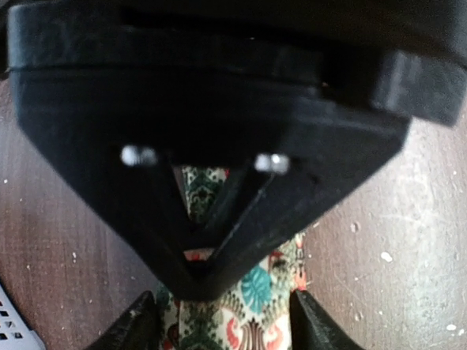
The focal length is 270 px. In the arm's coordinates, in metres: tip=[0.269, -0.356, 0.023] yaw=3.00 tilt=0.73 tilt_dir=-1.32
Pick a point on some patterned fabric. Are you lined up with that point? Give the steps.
Patterned fabric: at (248, 318)
Where the gripper would land if it went straight down: (224, 303)
Offset right in the picture ≈ 0.012 m
Offset up in the picture ≈ -0.001 m
Picture right, in the arm's axes = (cos(yaw), sin(yaw)) = (cos(3.00), sin(3.00)) = (-0.990, 0.141)
Picture up, in the arm's axes = (-sin(yaw), cos(yaw)) = (-0.141, -0.990)
Move = offset right * picture right + offset up * picture up = 0.012 * (-0.990, 0.141) + (-0.001) * (-0.141, -0.990) = (-0.012, 0.003) m
Target = tip + move = (0.269, -0.356) + (-0.012, 0.003) = (0.257, -0.353) m
Length of the move = sqrt((-0.012)^2 + 0.003^2) = 0.012 m
Lined up (within 0.02 m)? 0.012 < 0.02, so yes
